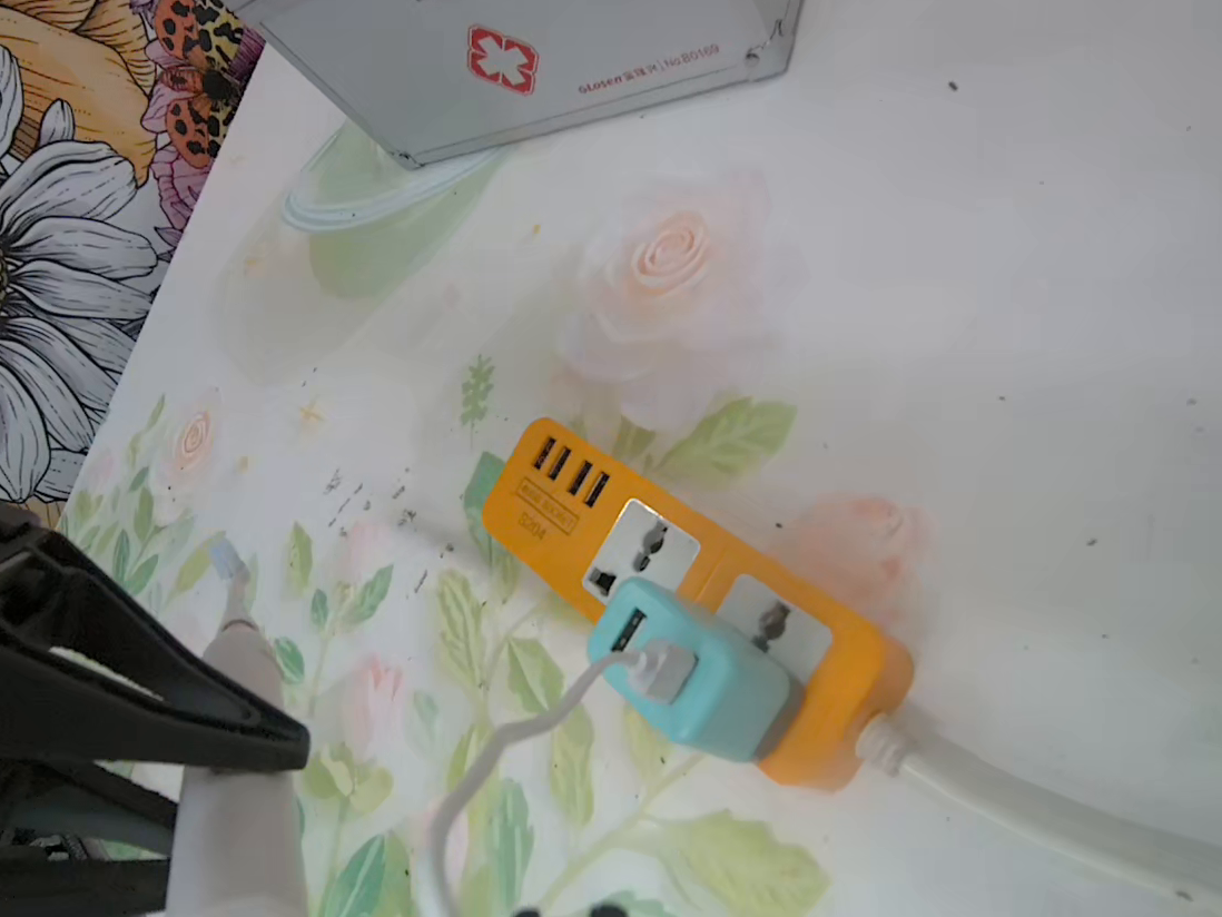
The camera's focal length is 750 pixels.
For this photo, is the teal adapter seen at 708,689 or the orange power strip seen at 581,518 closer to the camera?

the teal adapter

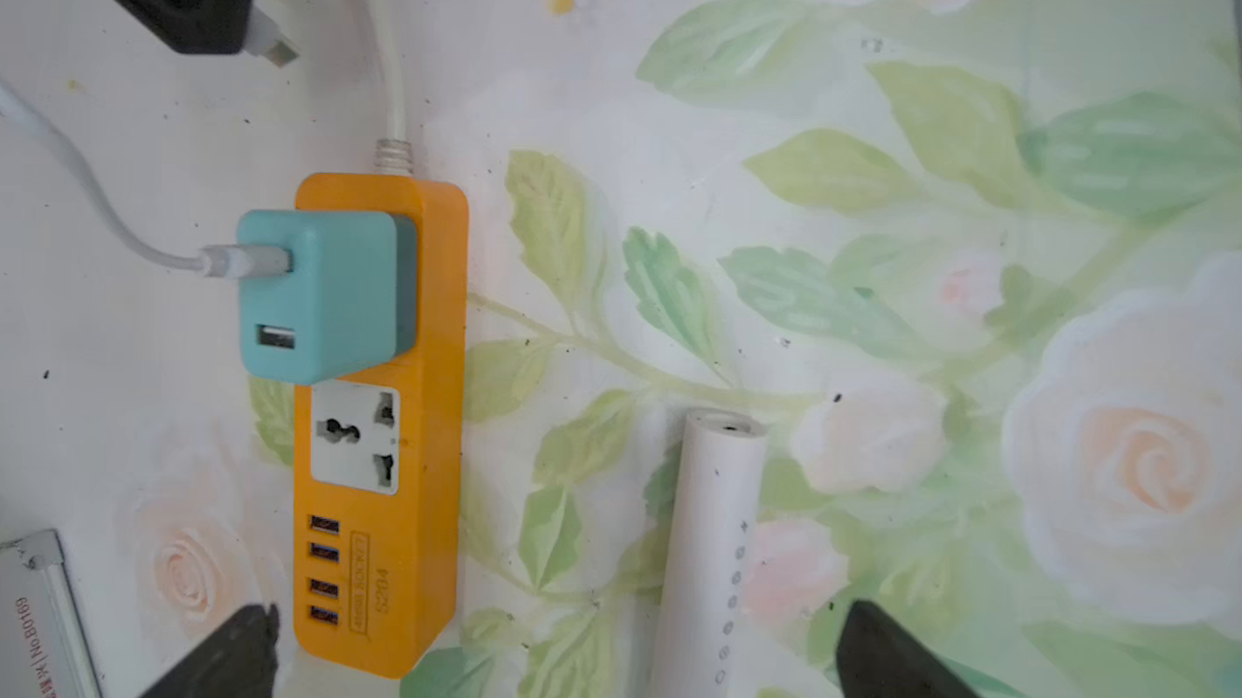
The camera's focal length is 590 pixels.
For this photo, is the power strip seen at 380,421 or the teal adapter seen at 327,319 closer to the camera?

the teal adapter

